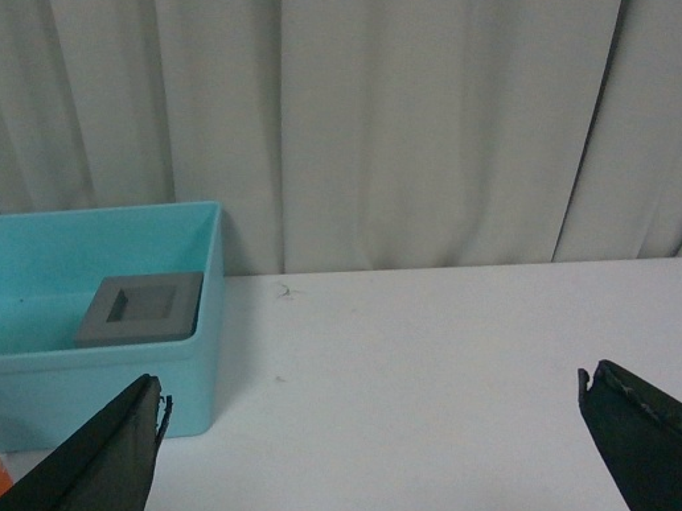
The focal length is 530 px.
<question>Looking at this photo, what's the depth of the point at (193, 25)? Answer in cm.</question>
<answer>46.1</answer>
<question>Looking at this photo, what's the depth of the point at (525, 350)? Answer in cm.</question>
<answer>51.4</answer>
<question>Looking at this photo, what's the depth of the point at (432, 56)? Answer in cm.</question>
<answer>49.5</answer>
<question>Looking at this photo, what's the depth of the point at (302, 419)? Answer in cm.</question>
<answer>43.4</answer>
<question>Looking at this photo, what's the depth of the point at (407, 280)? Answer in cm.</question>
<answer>61.5</answer>
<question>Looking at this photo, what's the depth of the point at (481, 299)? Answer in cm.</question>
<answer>58.6</answer>
